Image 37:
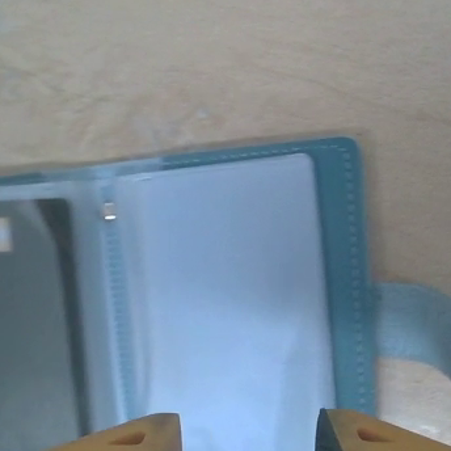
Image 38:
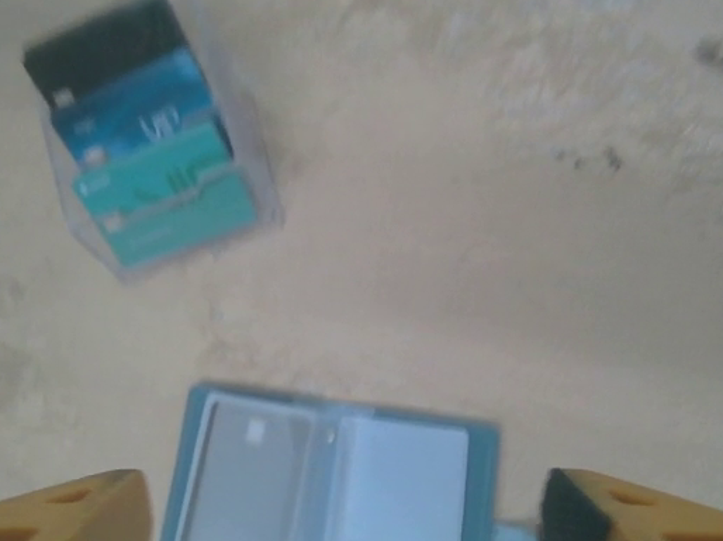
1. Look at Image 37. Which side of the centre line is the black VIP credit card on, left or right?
left
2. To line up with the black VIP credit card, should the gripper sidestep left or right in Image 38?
left
